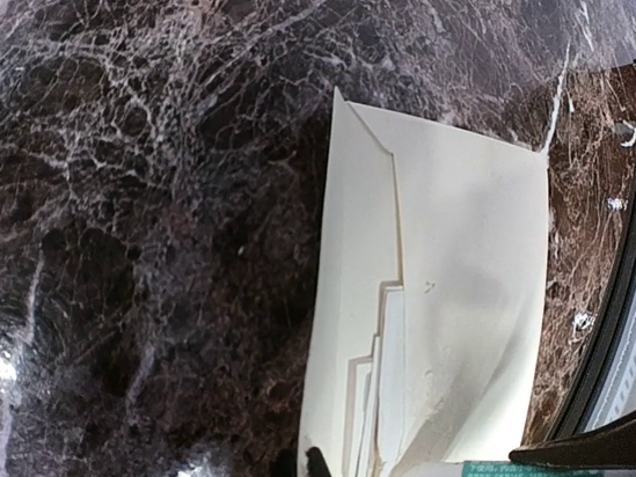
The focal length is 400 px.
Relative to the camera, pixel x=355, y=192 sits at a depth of 11.8 centimeters.
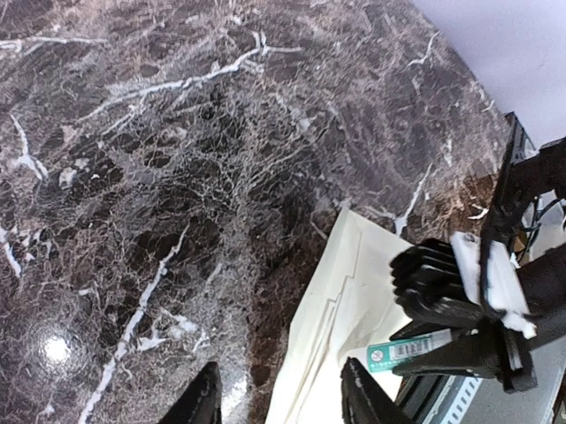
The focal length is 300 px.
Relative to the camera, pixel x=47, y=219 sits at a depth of 17.1 centimeters.
